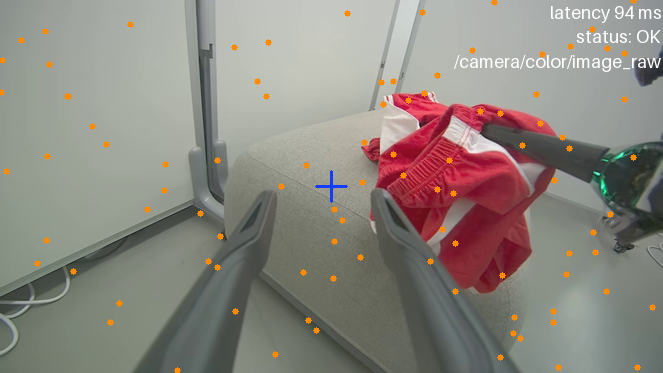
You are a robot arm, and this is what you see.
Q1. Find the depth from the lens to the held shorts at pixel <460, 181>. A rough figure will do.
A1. The held shorts at pixel <460, 181> appear at a camera distance of 184 mm.

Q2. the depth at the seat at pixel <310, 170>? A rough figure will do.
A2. The distance between the lens and the seat at pixel <310, 170> is 443 mm.

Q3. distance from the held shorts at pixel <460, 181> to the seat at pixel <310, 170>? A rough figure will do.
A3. A straight line from the held shorts at pixel <460, 181> to the seat at pixel <310, 170> would be 291 mm long.

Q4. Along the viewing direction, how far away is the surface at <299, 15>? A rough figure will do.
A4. The surface at <299, 15> is at a depth of 798 mm.

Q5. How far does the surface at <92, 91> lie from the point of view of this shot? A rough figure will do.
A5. The camera sees the surface at <92, 91> at a depth of 453 mm.

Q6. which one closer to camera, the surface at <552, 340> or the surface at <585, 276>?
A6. Weighing the surface at <552, 340> against the surface at <585, 276> for camera distance, the nearer is the surface at <552, 340>.

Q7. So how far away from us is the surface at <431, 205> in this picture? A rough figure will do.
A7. The depth of the surface at <431, 205> is 201 mm.

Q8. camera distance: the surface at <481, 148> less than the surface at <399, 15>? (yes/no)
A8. Yes.

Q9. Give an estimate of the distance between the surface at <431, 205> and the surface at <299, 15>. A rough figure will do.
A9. The segment joining the surface at <431, 205> and the surface at <299, 15> has a length of 829 mm.

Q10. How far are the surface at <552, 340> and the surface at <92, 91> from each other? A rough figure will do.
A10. As the crow flies, the surface at <552, 340> to the surface at <92, 91> is 1153 mm.

